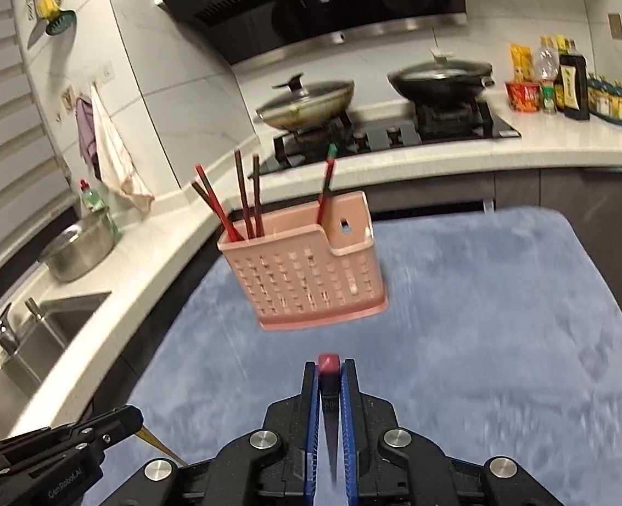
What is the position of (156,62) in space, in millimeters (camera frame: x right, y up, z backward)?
(-467, 583, -834)

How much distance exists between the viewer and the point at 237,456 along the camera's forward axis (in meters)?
0.066

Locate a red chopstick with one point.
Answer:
[328, 363]

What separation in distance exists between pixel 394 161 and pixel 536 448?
2.181 ft

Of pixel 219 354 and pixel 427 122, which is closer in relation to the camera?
pixel 219 354

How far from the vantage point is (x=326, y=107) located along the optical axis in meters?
0.934

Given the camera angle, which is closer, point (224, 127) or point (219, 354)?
point (219, 354)

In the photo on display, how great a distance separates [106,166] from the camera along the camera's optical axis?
87.0 centimetres

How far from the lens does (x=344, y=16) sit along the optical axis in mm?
966

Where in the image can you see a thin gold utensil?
(151, 439)

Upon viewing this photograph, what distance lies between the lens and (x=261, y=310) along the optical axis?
0.472m

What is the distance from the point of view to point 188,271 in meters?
0.728

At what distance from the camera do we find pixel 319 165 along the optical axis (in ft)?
2.895

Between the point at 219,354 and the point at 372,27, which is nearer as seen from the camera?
the point at 219,354

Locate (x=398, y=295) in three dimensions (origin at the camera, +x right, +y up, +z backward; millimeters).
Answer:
(121, -59, -461)

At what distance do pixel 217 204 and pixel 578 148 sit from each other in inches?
31.17

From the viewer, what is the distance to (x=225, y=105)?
3.913ft

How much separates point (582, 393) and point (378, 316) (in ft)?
0.908

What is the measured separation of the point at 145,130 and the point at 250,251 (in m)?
0.686
